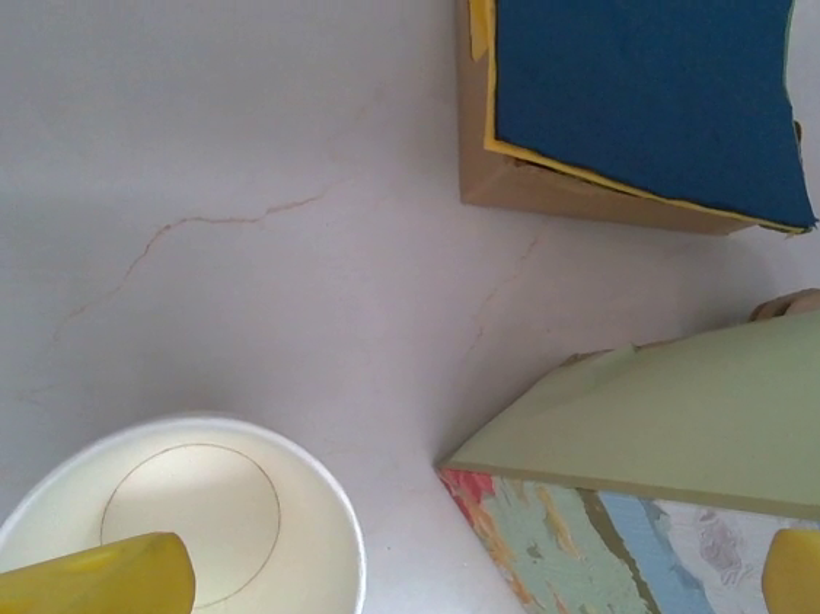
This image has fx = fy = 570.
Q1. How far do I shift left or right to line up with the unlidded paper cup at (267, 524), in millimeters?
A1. Left: 82 mm.

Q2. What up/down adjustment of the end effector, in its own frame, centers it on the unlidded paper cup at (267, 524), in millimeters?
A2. Down: 90 mm.

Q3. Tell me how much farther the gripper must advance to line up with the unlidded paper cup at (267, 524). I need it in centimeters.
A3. ~10.5 cm.

